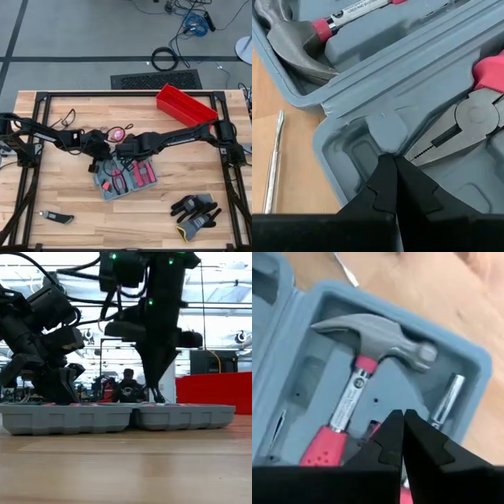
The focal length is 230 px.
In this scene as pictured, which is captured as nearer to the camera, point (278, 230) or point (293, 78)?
point (278, 230)

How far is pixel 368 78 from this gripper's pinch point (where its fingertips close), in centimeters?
4.6

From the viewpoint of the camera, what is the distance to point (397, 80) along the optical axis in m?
0.11

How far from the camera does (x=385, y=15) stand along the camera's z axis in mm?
136

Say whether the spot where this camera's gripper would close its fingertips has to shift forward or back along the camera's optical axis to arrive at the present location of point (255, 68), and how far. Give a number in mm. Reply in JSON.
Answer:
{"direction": "forward", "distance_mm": 40}

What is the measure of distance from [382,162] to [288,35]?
9.0 cm

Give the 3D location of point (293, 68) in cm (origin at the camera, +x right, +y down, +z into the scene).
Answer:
(-4.7, -3.2, 12.5)

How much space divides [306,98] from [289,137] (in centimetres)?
3.4

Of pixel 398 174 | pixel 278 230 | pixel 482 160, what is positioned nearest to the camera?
pixel 278 230

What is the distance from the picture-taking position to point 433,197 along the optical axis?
66mm

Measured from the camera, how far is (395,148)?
105 millimetres

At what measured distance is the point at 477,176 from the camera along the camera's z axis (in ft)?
0.35

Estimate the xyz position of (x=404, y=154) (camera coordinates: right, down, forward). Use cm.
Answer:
(1.3, 1.4, 10.9)

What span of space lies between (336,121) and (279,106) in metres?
0.05

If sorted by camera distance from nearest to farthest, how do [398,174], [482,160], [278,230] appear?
[278,230]
[398,174]
[482,160]

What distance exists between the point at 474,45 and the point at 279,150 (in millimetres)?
119

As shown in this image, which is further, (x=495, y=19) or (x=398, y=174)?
(x=495, y=19)

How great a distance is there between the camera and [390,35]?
0.13 metres

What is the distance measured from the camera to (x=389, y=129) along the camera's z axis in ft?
0.35

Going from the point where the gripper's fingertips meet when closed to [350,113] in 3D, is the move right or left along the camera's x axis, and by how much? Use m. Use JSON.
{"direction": "left", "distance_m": 0.022}

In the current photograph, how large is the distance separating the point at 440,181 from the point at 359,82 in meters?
0.06

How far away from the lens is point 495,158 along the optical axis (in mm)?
108

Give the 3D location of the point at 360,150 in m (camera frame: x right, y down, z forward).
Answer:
(-0.009, 0.012, 0.113)

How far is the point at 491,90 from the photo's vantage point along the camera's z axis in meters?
0.11

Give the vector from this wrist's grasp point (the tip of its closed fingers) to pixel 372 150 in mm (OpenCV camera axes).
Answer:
(-12, -8, 4)

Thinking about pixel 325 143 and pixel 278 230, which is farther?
pixel 325 143

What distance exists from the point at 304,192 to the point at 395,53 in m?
0.09
